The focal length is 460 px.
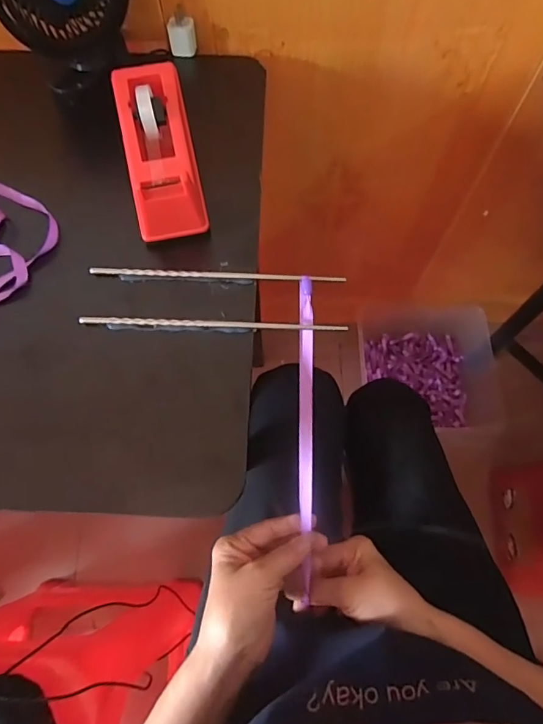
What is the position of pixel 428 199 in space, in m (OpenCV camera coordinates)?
(0.276, -0.285, 0.801)

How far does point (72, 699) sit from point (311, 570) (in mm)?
358

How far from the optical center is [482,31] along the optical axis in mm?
526

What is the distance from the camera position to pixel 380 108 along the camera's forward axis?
24.81 inches

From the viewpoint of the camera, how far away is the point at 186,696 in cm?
33.2

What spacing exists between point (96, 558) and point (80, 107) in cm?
91.2

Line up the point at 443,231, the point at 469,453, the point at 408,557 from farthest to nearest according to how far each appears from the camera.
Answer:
the point at 469,453, the point at 443,231, the point at 408,557

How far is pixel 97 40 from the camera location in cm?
48.1

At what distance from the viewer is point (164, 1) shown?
496 mm

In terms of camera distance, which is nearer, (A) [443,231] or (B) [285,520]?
(B) [285,520]

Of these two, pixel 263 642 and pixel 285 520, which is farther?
pixel 285 520

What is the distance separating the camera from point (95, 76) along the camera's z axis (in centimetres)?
48.6

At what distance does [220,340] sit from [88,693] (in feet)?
1.547

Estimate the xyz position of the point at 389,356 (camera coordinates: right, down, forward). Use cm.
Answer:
(29.4, -1.4, 114.7)

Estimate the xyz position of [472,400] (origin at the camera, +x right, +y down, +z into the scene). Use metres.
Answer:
(0.503, 0.096, 1.150)

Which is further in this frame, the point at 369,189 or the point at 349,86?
the point at 369,189

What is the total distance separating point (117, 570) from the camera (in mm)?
1042

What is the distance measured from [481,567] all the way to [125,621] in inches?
19.80

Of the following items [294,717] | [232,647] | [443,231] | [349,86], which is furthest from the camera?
[443,231]

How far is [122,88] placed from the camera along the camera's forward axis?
1.332 feet

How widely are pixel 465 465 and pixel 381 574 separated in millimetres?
764

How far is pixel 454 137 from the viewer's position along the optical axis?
675mm

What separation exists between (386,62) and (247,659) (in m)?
0.657
